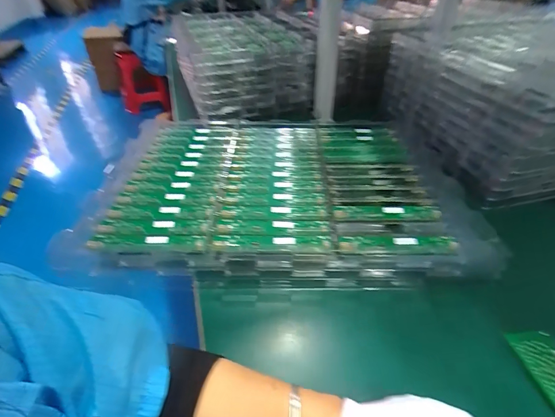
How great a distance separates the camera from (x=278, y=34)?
1.006 metres

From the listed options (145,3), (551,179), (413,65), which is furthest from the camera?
(145,3)

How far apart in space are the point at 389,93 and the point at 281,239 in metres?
0.559

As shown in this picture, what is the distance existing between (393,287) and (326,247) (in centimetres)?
11.8

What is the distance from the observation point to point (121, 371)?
0.272 m

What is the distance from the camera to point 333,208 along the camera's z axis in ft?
1.810

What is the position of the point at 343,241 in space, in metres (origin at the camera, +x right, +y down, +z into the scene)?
(0.099, 0.050, 0.493)

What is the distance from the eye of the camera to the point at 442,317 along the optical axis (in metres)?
0.460

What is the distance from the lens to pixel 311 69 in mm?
871

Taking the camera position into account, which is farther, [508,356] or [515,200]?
[515,200]

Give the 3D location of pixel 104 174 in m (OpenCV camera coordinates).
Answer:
(-0.337, -0.067, 0.645)

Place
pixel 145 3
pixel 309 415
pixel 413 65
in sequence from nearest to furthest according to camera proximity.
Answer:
1. pixel 309 415
2. pixel 413 65
3. pixel 145 3

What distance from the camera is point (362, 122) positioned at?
2.546 feet

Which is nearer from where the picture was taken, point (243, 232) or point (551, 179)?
point (243, 232)

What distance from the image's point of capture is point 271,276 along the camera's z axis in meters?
0.486

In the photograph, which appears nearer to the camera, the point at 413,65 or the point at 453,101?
the point at 453,101

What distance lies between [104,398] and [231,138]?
1.865 ft

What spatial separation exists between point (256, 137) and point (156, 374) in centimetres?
55.7

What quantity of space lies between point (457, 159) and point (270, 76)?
0.505 metres

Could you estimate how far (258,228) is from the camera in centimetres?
52.1

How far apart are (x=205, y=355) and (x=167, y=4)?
216.3 centimetres

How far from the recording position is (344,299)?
1.566 ft

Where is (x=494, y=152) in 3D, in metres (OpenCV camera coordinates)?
(0.425, -0.108, 0.633)
